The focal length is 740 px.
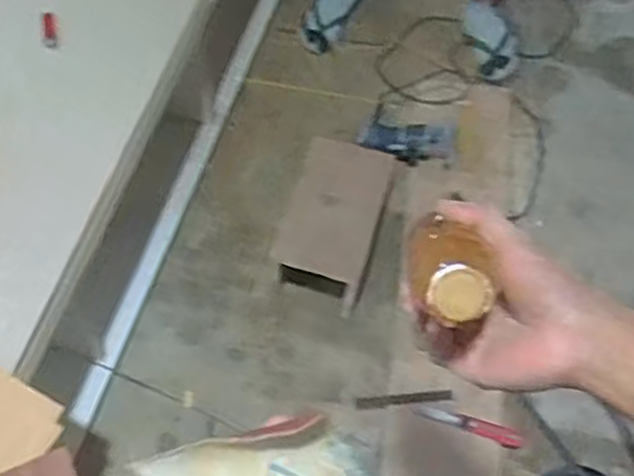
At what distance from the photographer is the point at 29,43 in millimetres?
1351

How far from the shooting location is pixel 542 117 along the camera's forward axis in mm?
1793

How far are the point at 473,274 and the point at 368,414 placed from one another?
1.055 meters

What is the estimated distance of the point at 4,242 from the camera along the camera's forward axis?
1.174 meters

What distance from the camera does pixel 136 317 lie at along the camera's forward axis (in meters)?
1.509

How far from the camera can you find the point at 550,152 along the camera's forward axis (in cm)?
172.8

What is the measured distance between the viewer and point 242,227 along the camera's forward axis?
1.678 metres

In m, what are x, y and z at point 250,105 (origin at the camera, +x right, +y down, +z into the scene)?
(-0.163, -0.315, 1.778)

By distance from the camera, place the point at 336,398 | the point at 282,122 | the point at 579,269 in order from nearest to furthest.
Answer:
the point at 336,398 < the point at 579,269 < the point at 282,122

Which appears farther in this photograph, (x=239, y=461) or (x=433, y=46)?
(x=433, y=46)

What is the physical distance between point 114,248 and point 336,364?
533mm

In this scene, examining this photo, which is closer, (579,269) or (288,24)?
(579,269)

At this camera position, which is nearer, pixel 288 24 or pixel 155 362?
pixel 155 362

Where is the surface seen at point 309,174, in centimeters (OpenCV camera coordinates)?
(-1.9, -12.5, 147.8)

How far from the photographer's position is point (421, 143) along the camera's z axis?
1693mm

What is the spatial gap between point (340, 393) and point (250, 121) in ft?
2.283

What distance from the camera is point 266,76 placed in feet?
6.035

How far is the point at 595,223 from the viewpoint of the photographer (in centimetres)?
165.9

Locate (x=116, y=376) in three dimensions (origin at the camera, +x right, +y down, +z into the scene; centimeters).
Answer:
(-40.9, 28.1, 144.8)

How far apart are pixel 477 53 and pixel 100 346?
112.3cm

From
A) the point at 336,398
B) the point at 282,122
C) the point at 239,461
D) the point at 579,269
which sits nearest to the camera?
the point at 239,461

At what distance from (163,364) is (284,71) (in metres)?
0.790

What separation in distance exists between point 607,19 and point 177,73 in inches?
44.01
